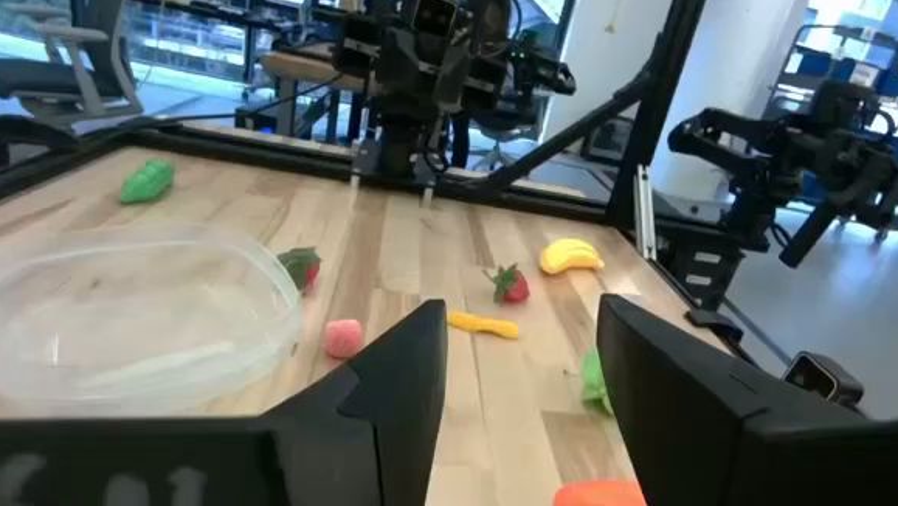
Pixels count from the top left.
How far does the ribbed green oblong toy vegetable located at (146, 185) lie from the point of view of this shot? 54.0 cm
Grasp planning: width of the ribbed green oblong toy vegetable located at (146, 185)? 4.9 cm
